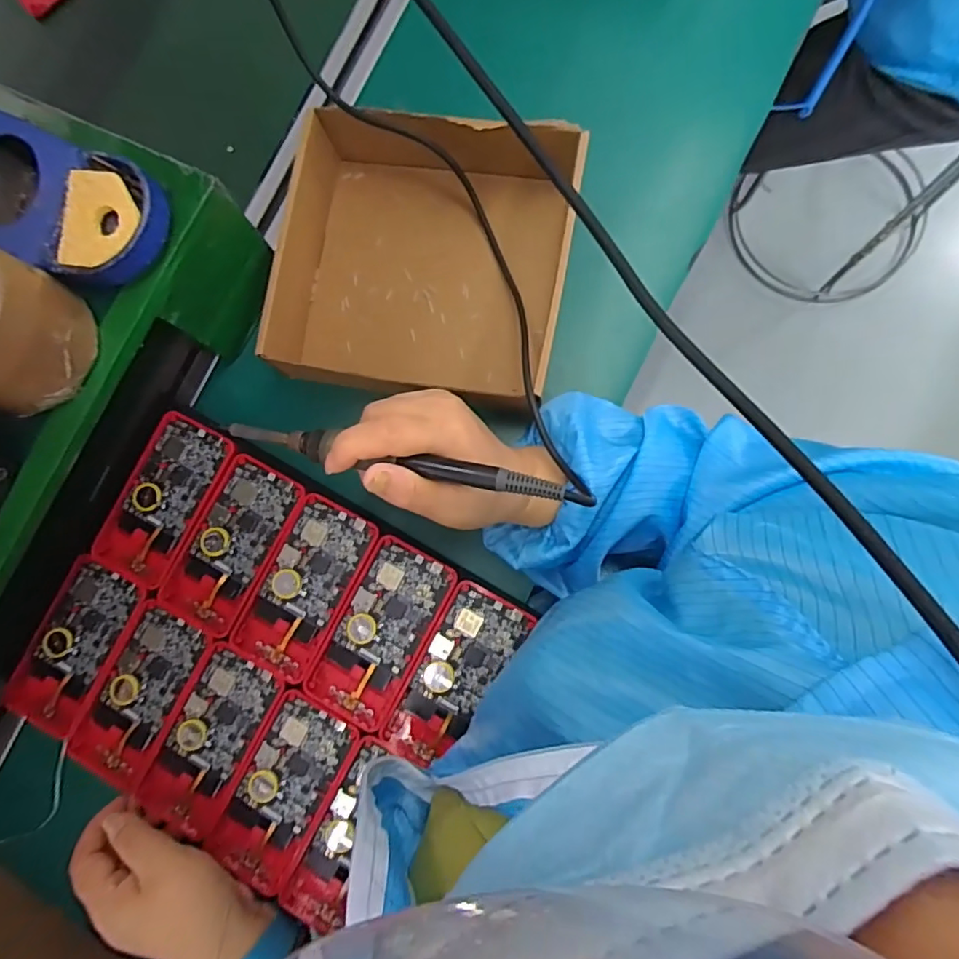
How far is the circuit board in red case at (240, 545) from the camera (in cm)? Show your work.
Edges: (273, 469), (189, 619)
True size ≈ 12.5 cm
Apparent size = √((273 - 189)² + (619 - 469)²) = 172 px
Focal length ≈ 560 px
Depth = focal length · true size / apparent size = 560 · 12.5 / 172 = 40.7 cm
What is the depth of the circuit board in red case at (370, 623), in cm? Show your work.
Edges: (426, 553), (341, 711)
True size ≈ 12.4 cm
Apparent size = √((426 - 341)² + (711 - 553)²) = 179 px
Depth = focal length · true size / apparent size = 560 · 12.4 / 179 = 38.8 cm
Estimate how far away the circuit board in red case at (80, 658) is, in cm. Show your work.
Edges: (118, 572), (33, 725)
True size ≈ 12.8 cm
Apparent size = √((118 - 33)² + (725 - 572)²) = 175 px
Depth = focal length · true size / apparent size = 560 · 12.8 / 175 = 41.0 cm
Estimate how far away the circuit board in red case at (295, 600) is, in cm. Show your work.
Edges: (345, 508), (263, 661)
True size ≈ 12.3 cm
Apparent size = √((345 - 263)² + (661 - 508)²) = 174 px
Depth = focal length · true size / apparent size = 560 · 12.3 / 174 = 39.6 cm
